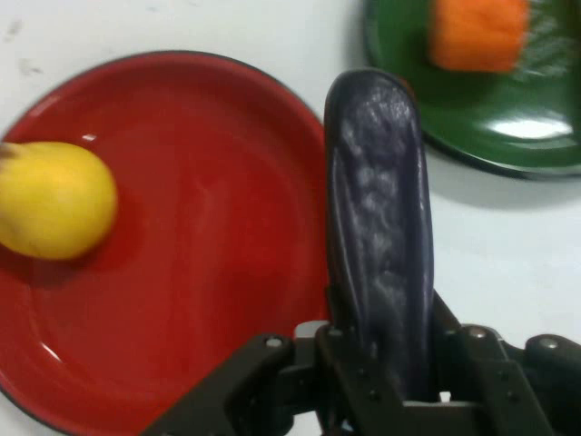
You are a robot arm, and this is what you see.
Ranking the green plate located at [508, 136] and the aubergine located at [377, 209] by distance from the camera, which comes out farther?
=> The more distant is the green plate.
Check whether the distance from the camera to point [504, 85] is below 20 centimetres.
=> nope
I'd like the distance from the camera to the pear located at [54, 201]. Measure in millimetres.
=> About 300 millimetres from the camera.
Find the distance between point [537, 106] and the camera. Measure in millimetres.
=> It's roughly 353 millimetres from the lens.
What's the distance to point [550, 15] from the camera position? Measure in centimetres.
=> Point [550, 15] sits about 36.8 centimetres away.
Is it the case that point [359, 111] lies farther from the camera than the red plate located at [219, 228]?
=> nope
